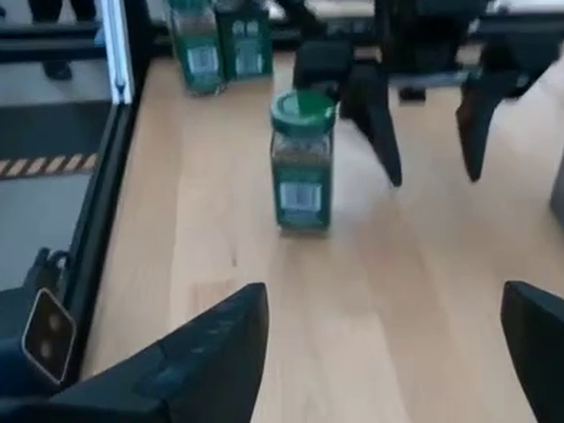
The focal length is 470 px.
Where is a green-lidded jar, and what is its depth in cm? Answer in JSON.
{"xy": [303, 110], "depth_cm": 30.6}
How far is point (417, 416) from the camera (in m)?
0.27
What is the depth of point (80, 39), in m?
0.57
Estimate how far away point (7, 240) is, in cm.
150.7
